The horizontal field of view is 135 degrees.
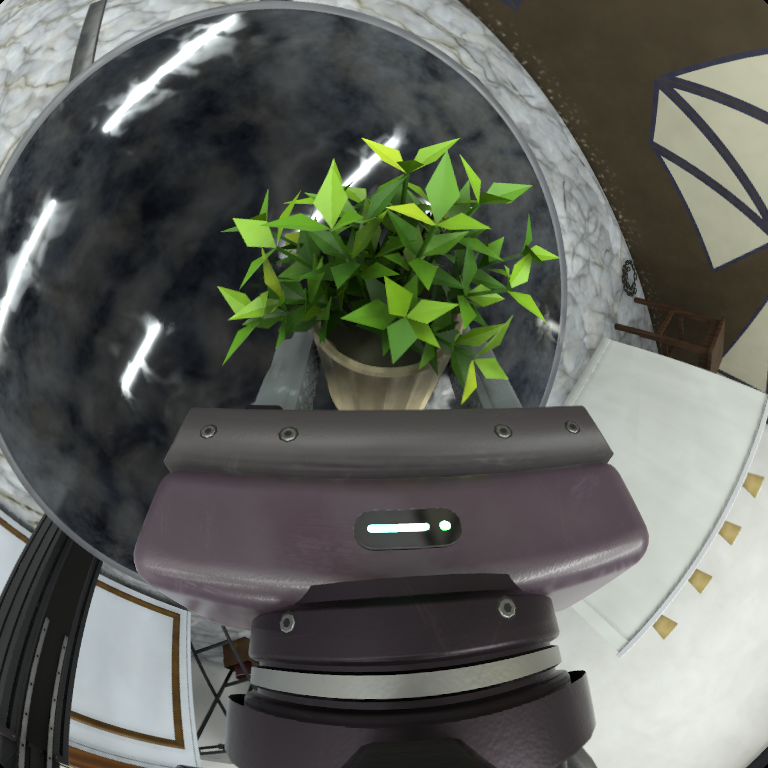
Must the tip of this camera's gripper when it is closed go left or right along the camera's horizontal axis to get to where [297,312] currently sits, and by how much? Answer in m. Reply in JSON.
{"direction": "left", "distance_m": 0.024}

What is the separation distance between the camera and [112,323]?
0.535 feet

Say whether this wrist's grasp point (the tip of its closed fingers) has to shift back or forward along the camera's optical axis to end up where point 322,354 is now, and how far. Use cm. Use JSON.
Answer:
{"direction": "back", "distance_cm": 4.0}

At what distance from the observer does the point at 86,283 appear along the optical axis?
0.15m

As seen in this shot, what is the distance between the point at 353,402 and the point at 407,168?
0.10 meters

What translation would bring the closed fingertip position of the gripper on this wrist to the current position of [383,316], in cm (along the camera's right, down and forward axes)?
(0.1, 1.0, -7.2)

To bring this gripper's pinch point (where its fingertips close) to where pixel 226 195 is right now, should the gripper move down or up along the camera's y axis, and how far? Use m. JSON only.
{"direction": "up", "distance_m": 0.093}

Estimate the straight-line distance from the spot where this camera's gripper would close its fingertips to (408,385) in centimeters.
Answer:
5.2

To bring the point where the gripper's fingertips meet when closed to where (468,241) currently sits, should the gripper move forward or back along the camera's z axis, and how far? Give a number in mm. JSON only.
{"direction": "back", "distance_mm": 78}

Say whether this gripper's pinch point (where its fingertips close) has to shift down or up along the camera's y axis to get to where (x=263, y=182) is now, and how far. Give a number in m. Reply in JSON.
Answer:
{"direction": "up", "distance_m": 0.103}

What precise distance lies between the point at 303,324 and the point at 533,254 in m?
0.08

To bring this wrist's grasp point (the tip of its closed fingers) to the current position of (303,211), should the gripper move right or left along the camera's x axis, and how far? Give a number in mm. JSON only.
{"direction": "left", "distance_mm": 53}

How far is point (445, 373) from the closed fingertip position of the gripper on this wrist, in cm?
12.5

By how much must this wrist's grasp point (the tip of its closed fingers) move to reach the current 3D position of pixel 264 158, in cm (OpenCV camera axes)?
(-7.8, -12.0, 0.8)

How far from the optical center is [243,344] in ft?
0.67

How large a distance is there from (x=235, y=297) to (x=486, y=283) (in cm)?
8.3

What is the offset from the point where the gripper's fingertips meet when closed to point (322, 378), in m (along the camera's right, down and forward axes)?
(-0.044, 0.025, 0.073)

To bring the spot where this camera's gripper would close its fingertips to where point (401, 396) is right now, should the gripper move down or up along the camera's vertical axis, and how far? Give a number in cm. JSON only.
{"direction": "down", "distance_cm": 3.4}

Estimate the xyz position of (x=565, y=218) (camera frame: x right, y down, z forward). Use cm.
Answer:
(81.2, -74.0, 117.0)

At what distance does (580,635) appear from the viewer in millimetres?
1535
